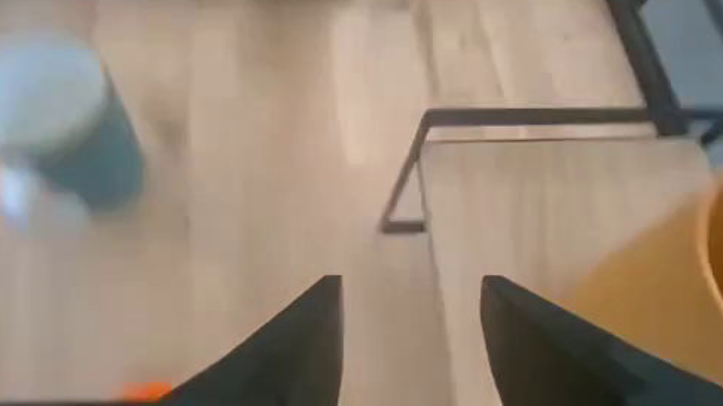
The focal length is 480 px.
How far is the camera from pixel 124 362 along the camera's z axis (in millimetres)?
367

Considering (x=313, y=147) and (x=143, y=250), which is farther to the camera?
(x=313, y=147)

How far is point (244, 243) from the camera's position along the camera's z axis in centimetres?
41.8

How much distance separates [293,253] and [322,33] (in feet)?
0.813

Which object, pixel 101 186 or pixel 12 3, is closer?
pixel 101 186

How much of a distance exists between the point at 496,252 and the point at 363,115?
0.245m

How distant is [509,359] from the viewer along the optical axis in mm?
91

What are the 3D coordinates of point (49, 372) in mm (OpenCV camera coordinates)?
(-236, 128, 357)

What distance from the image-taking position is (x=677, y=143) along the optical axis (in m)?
0.333

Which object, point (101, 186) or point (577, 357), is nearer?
point (577, 357)

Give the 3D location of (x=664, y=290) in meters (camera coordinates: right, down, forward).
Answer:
(0.110, 0.032, 0.174)

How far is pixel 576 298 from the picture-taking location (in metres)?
0.258

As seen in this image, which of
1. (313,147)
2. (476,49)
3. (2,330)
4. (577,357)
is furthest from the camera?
(476,49)

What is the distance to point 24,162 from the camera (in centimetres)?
30.9

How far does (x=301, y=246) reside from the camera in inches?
16.65

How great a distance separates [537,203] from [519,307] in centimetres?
22.6

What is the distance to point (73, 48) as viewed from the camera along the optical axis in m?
0.338

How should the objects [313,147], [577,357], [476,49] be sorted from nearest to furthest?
[577,357] < [313,147] < [476,49]

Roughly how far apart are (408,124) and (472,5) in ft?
0.612

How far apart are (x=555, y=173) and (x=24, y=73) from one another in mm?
359

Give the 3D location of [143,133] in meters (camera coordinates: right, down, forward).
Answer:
(-0.203, -0.065, 0.449)

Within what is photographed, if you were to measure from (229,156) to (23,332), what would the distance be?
0.711 feet

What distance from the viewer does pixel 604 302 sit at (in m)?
0.217
